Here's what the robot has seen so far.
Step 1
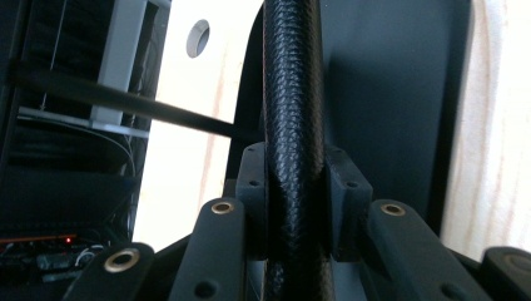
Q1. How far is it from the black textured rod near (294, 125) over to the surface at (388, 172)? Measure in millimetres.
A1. 111 millimeters

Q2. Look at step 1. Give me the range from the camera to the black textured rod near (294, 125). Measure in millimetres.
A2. 90 millimeters

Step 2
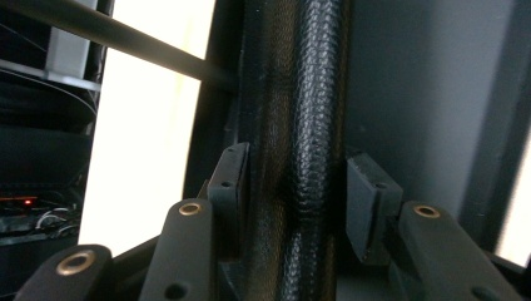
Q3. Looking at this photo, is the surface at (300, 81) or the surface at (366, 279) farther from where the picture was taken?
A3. the surface at (366, 279)

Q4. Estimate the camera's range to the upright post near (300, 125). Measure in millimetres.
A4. 90 millimeters

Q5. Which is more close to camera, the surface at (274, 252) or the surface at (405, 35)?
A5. the surface at (274, 252)

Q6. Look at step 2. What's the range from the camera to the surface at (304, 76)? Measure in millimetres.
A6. 90 millimeters

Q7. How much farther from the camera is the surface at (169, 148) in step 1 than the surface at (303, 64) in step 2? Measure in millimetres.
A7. 257 millimeters

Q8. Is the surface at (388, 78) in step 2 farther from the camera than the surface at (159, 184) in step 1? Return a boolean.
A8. false

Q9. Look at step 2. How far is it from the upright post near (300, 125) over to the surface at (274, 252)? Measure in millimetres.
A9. 43 millimeters

